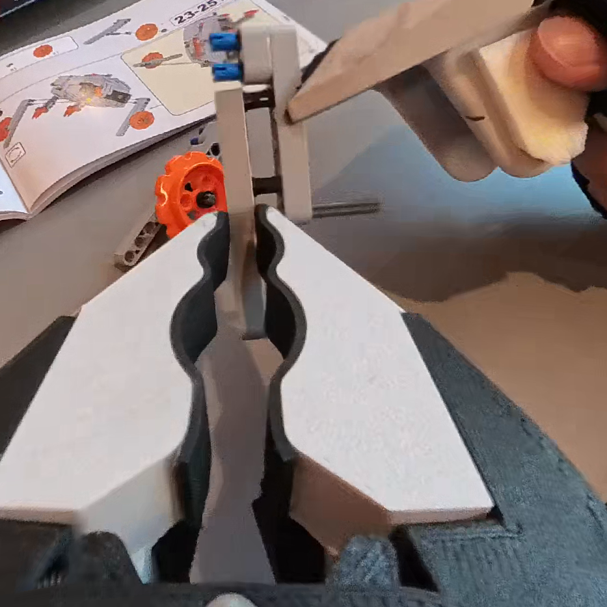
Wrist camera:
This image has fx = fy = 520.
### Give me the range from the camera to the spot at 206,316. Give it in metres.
Approximately 0.105 metres.

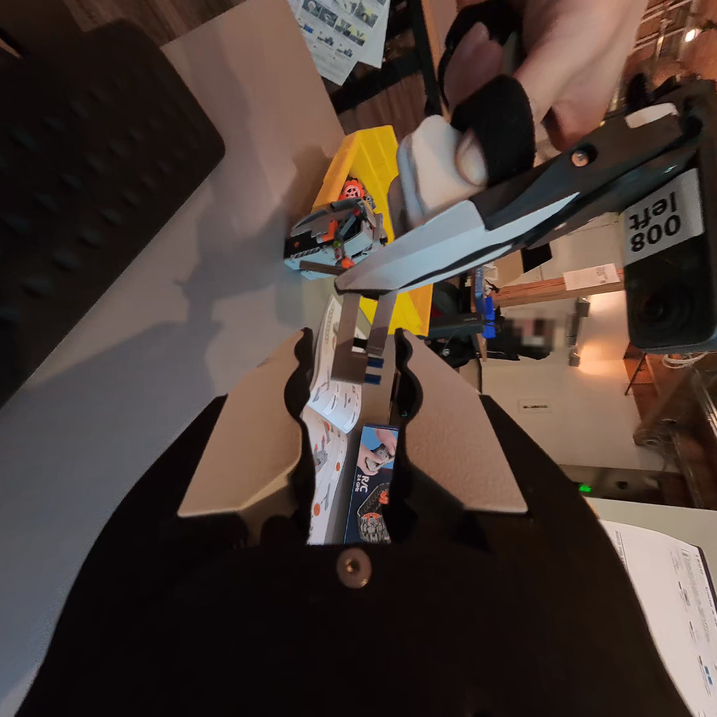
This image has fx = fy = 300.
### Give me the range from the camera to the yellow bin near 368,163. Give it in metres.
Approximately 0.519 metres.

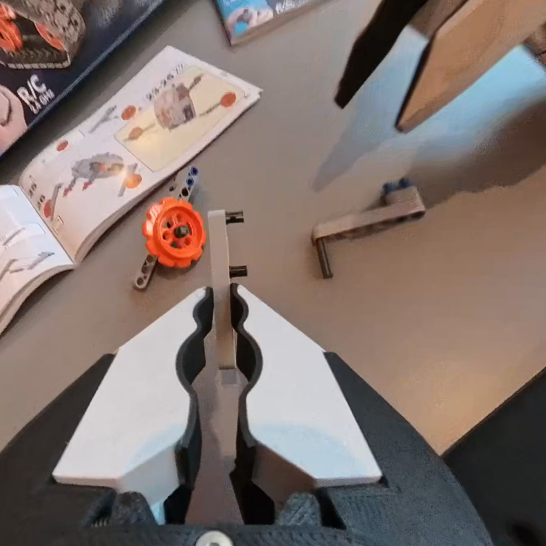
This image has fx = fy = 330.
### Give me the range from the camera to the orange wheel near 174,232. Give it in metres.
Approximately 0.191 metres.

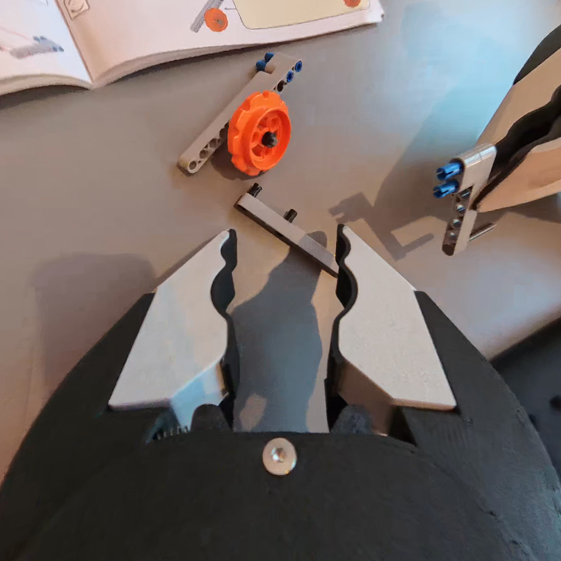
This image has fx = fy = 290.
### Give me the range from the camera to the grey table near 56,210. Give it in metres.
Approximately 0.140 metres.

